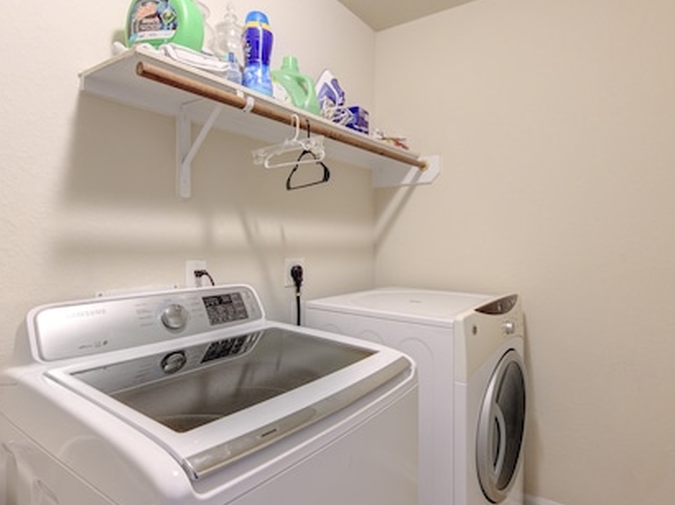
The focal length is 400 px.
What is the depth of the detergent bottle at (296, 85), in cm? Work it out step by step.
Edges: (281, 61), (320, 113)
True span ≈ 25.0 cm
Span in the image = sqrt((320 - 281)^2 + (113 - 61)^2) = 65 px
Distance = focal length * true span / span in the image = 400 * 25.0 / 65 = 153.8 cm
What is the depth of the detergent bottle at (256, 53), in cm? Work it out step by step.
Edges: (258, 10), (258, 93)
True span ≈ 26.4 cm
Span in the image = 93 - 10 = 83 px
Distance = focal length * true span / span in the image = 400 * 26.4 / 83 = 127.2 cm
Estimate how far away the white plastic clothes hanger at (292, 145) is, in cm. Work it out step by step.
Edges: (253, 152), (325, 152)
True span ≈ 24.3 cm
Span in the image = 325 - 253 = 72 px
Distance = focal length * true span / span in the image = 400 * 24.3 / 72 = 135.0 cm
